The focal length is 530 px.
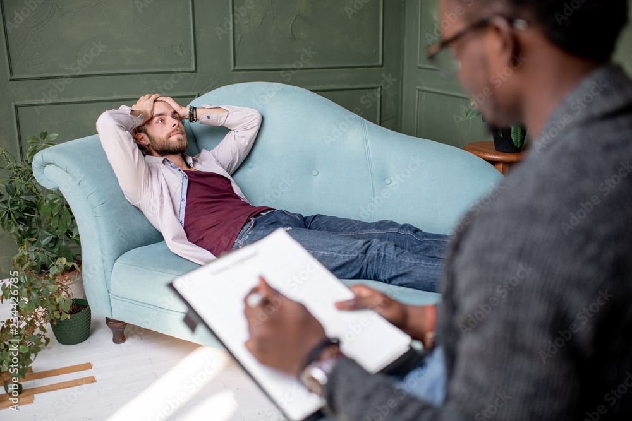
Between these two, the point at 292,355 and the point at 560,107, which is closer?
the point at 560,107

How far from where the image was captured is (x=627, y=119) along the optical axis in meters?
0.50

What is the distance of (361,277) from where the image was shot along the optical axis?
1.76m

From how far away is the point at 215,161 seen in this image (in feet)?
7.32

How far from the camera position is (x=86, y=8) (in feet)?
9.01

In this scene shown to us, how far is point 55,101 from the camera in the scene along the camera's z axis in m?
2.76

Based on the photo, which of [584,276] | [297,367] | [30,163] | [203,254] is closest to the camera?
[584,276]

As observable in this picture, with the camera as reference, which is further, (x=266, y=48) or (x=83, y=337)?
(x=266, y=48)

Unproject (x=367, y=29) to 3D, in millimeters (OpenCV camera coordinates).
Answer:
(343, -1203, 3510)

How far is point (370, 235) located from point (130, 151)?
921mm

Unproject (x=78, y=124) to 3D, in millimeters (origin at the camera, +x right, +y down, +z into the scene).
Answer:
(-1284, -469, 2854)

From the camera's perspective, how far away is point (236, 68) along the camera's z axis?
3.17m

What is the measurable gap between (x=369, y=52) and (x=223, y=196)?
1.91 m

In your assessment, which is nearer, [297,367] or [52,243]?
[297,367]

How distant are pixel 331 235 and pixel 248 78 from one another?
1.72 metres

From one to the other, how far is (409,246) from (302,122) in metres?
0.74

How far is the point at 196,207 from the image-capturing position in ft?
6.68

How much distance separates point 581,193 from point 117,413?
1.62 meters

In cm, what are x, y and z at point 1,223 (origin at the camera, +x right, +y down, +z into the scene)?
(-130, 5, 218)

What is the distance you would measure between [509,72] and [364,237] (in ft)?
4.48

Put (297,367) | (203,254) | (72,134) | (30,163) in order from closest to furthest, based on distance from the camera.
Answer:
1. (297,367)
2. (203,254)
3. (30,163)
4. (72,134)

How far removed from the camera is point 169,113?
2211mm

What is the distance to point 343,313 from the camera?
2.70 ft
